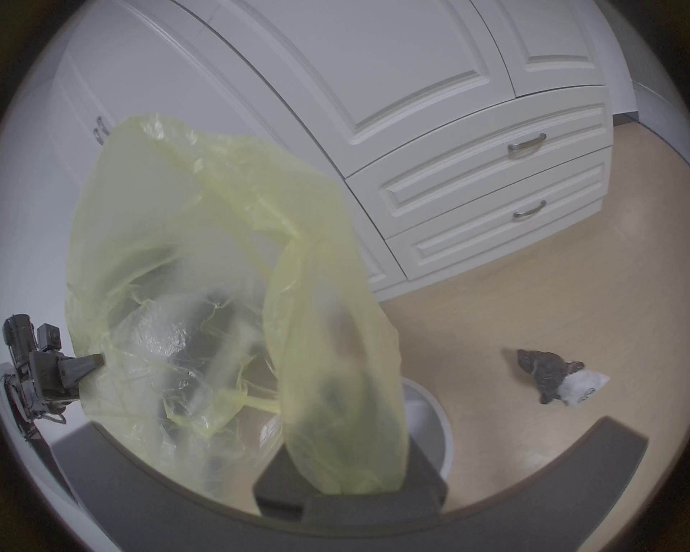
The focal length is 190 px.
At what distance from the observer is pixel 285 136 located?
28.7 cm

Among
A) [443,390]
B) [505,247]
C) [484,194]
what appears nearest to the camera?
[484,194]

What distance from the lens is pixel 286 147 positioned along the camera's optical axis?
30.2cm

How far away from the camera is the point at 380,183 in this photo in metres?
0.353

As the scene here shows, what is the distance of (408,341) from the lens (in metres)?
0.537

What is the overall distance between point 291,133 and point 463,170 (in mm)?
348

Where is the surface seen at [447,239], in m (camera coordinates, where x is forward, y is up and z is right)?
(0.449, 0.099, 0.274)

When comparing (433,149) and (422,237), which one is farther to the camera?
(422,237)

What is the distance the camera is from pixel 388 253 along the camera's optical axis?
49.7 centimetres

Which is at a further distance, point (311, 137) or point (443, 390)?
point (443, 390)

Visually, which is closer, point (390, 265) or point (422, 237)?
point (422, 237)

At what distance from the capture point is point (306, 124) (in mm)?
272

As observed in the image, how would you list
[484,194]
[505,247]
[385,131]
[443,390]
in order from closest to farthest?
[385,131], [484,194], [443,390], [505,247]

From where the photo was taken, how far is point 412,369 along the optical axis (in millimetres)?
478

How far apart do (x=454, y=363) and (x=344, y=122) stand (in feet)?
1.971

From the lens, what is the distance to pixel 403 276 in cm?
56.7

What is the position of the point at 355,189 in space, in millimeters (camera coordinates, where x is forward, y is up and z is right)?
(366, 184, 23)

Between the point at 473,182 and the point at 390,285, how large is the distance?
1.269 feet

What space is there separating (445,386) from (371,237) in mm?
432

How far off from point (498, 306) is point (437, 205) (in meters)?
0.336

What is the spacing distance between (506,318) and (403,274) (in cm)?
32.8

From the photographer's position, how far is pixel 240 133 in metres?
0.274

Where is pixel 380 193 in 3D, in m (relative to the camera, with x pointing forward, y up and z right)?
(0.371, 0.178, 0.077)
